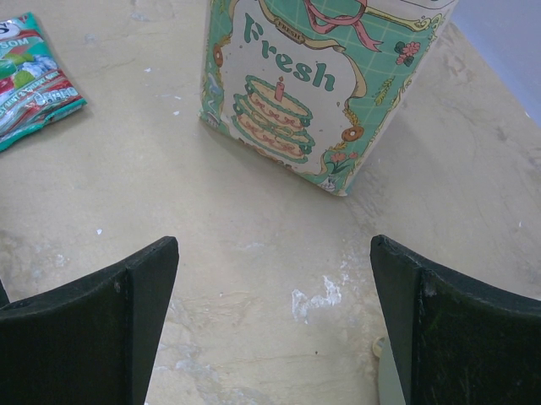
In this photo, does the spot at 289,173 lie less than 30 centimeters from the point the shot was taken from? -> nope
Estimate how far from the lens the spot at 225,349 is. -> 33.5 centimeters
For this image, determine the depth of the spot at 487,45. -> 52.4 centimeters
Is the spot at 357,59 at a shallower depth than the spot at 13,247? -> yep
